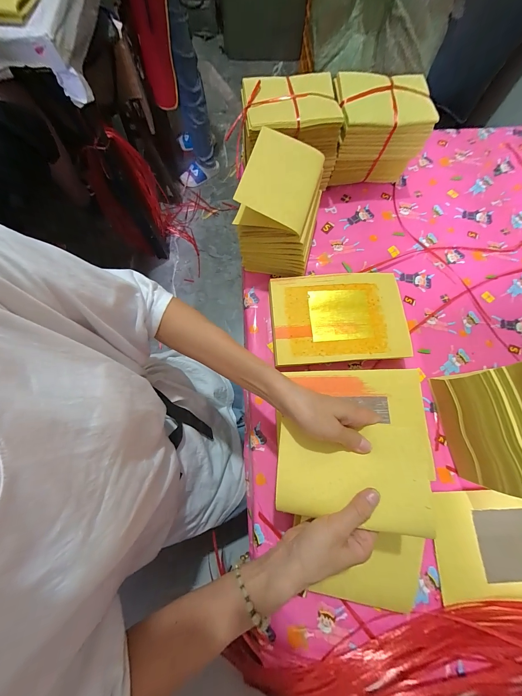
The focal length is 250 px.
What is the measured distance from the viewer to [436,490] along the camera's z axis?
0.394m

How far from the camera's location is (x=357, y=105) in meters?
0.444

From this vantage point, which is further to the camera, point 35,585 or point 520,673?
point 520,673

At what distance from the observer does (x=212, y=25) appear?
1526 millimetres

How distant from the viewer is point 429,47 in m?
0.534

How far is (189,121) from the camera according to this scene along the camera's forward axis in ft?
4.473

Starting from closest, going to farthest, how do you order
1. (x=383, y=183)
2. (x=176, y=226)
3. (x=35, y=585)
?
(x=35, y=585)
(x=383, y=183)
(x=176, y=226)

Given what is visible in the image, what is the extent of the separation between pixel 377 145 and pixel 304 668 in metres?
0.802

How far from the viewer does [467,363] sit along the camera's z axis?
0.448m

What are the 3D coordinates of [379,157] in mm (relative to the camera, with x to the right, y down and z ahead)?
(226, -364, 485)

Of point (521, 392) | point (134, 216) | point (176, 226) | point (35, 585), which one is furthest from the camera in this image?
point (176, 226)

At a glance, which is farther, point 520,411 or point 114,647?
point 520,411

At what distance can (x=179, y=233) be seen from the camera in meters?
1.369

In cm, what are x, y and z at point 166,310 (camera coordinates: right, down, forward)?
(-12.4, -4.9, 33.1)

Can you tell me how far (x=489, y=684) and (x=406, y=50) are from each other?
1.055m

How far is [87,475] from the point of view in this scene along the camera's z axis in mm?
202

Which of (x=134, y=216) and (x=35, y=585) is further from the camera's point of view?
(x=134, y=216)

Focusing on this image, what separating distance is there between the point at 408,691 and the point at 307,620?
0.126 m

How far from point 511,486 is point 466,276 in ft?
1.213

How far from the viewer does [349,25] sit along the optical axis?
1.708ft

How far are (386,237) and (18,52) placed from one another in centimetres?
92.0

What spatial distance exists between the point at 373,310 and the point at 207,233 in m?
1.292

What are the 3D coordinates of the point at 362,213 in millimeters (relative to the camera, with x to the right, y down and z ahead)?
(211, -279, 528)
